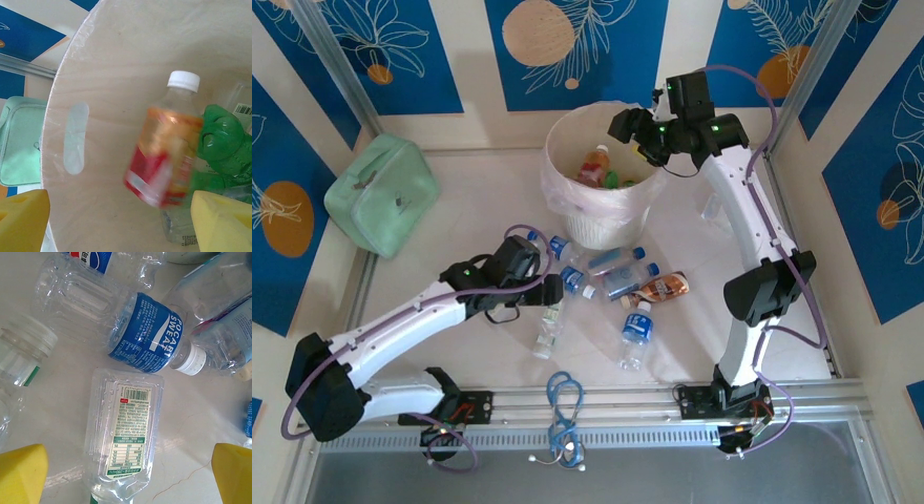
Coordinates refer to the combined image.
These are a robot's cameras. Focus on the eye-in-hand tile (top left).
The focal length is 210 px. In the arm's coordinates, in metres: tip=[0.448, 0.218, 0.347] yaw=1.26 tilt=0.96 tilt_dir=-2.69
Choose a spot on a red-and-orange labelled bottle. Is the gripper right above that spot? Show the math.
Red-and-orange labelled bottle: pixel (168, 152)
Going straight down, the gripper lands at: (247, 176)
Gap right in the picture ~ -0.030 m
Gap up in the picture ~ 0.025 m
Picture right, in the arm's axes = (cos(yaw), sin(yaw)) = (cos(1.26), sin(1.26)) = (0.306, 0.952)
Picture up, in the arm's axes = (-sin(yaw), cos(yaw)) = (-0.952, 0.306)
Move = gap right * picture right + gap up * picture up = -0.030 * (0.306, 0.952) + 0.025 * (-0.952, 0.306) = (-0.033, -0.021) m
New position = tip + move = (0.448, 0.218) + (-0.033, -0.021) = (0.415, 0.197) m
Length of the move = sqrt((-0.033)**2 + (-0.021)**2) = 0.039 m
Lined up (within 0.02 m)? 0.039 >= 0.02, so no
